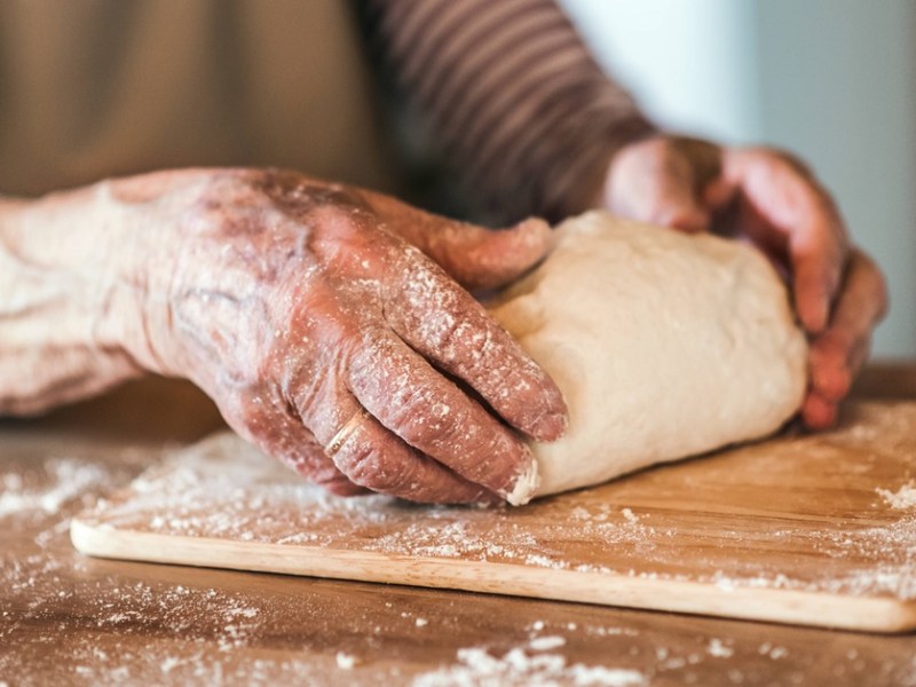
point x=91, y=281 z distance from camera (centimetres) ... 64.1
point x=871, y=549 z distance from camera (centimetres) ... 52.6
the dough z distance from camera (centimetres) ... 60.1
